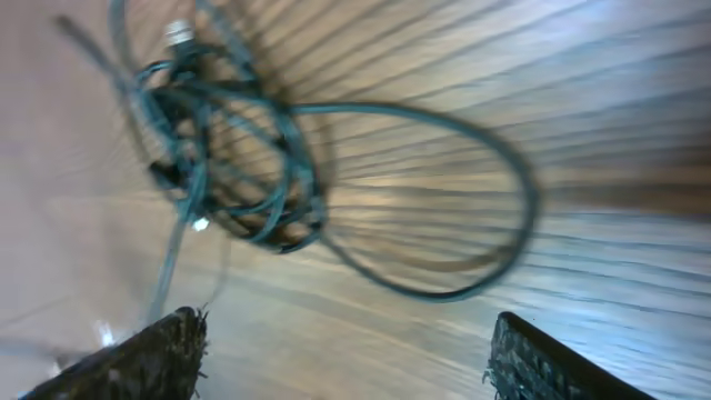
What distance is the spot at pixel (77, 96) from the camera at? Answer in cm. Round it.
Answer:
Close to 38 cm.
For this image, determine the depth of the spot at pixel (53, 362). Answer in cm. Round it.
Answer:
Looks like 79 cm.
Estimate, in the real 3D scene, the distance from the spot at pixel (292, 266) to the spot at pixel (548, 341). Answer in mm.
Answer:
I'd say 169 mm.
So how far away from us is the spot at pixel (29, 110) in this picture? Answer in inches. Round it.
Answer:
That's 22 in.
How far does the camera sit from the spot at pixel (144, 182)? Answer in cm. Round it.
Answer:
Estimated at 34 cm.
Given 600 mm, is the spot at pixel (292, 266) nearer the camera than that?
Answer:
Yes.
